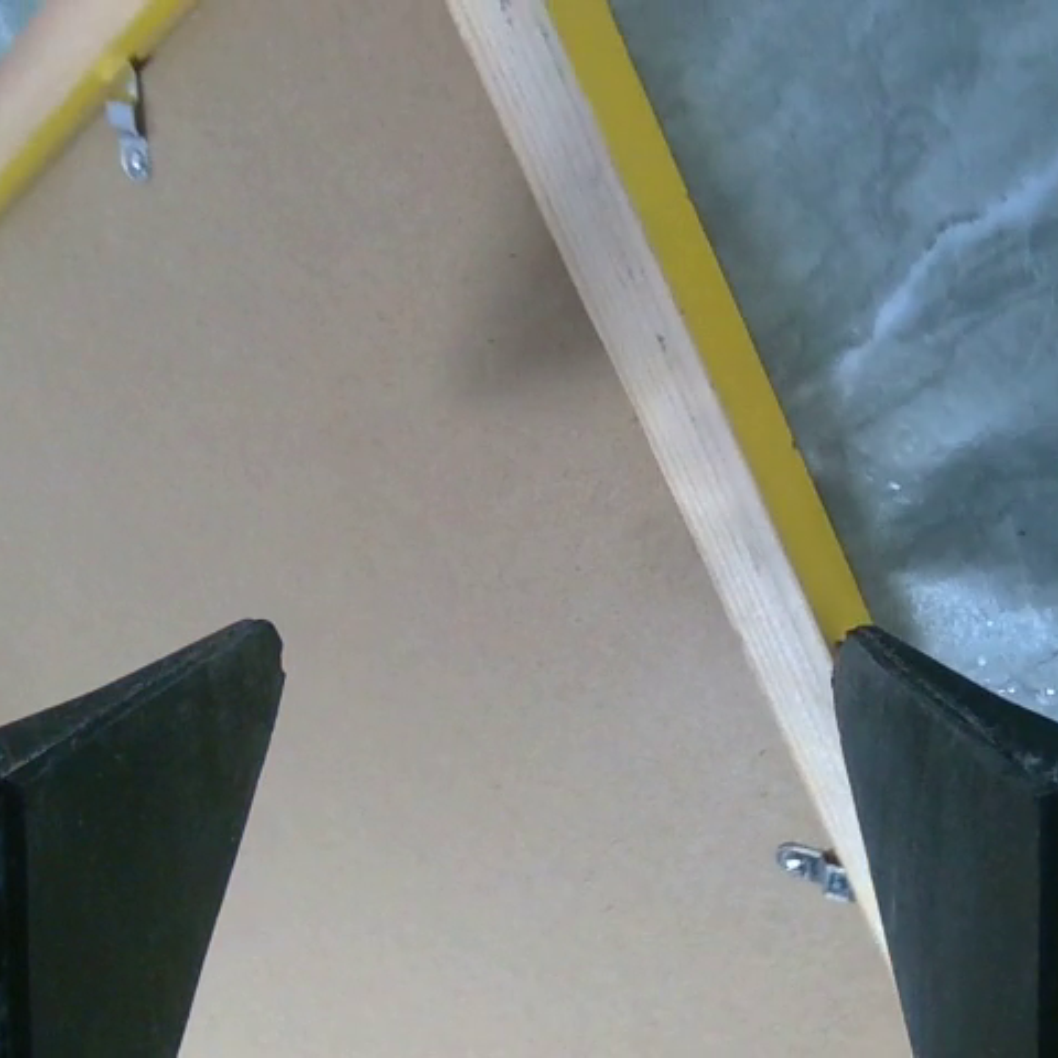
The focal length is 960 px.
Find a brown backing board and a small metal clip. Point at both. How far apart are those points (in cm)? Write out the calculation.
Brown backing board: at (241, 402), depth ≈ 21.6 cm
Small metal clip: at (812, 865), depth ≈ 19.0 cm
Gap across the image ≈ 15.6 cm
Depth gap = 21.6 - 19.0 = 2.6 cm
Distance = √(gap across the image² + depth gap²) = √(15.6² + 2.6²) = 15.8 cm
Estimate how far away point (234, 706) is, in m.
0.132
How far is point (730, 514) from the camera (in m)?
0.163
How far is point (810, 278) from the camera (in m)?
0.151
